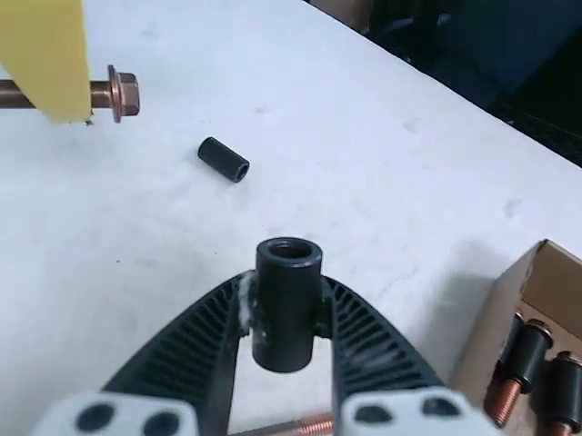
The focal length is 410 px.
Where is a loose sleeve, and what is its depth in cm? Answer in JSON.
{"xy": [225, 158], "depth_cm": 28.4}
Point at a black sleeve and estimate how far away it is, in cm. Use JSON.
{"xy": [288, 304], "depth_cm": 12.0}
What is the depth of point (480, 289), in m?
0.290
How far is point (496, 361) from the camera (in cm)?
19.8
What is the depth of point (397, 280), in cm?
27.5
